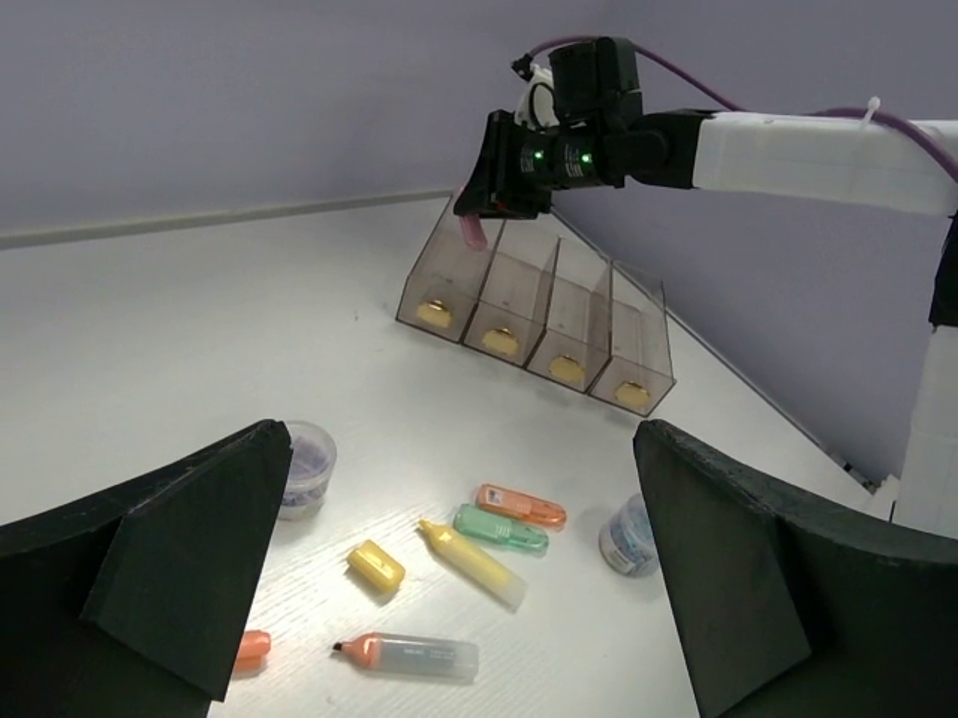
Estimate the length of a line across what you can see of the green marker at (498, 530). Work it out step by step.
Real size ≈ 8.6 cm
Edges: (455, 515), (547, 548)
Size in pixels = √((547 − 455)² + (548 − 515)²) = 98 px
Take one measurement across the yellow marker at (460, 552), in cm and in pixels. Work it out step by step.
Real size ≈ 10.4 cm
Edges: (419, 521), (522, 598)
Size in pixels = √((522 − 419)² + (598 − 521)²) = 129 px
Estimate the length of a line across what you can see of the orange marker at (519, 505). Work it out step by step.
Real size ≈ 8.5 cm
Edges: (478, 494), (566, 519)
Size in pixels = √((566 − 478)² + (519 − 494)²) = 91 px
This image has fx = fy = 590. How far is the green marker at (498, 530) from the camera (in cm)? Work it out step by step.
Depth = focal length × real size / size in pixels = 590 × 8.6 / 98 = 51.8 cm
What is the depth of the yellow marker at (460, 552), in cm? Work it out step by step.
Depth = focal length × real size / size in pixels = 590 × 10.4 / 129 = 47.6 cm
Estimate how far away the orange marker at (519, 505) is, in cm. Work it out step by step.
Depth = focal length × real size / size in pixels = 590 × 8.5 / 91 = 55.1 cm
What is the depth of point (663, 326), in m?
0.758
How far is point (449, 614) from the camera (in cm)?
44.4
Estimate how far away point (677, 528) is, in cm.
12.0
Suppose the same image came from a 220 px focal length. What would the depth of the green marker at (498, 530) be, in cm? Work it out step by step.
Depth = focal length × real size / size in pixels = 220 × 8.6 / 98 = 19.3 cm
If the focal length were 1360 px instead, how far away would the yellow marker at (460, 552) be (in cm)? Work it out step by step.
Depth = focal length × real size / size in pixels = 1360 × 10.4 / 129 = 109.6 cm
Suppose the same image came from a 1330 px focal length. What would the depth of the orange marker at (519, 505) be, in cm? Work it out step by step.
Depth = focal length × real size / size in pixels = 1330 × 8.5 / 91 = 124.2 cm
